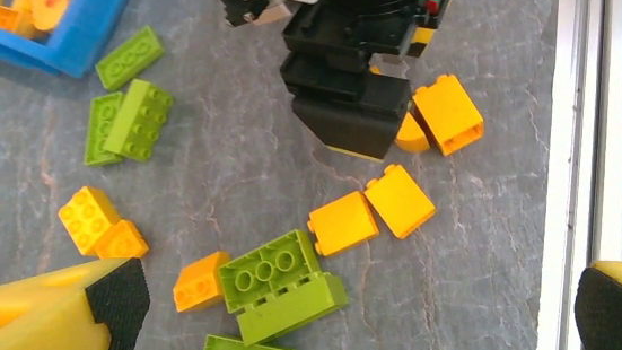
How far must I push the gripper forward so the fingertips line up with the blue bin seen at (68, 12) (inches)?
12.6
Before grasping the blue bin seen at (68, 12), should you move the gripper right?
no
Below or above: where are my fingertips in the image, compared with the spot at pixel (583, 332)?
above
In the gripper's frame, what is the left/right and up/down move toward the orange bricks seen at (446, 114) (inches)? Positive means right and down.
+2.2, +2.1
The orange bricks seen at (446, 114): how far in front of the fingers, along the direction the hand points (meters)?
0.192
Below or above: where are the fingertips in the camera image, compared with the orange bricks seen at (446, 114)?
below
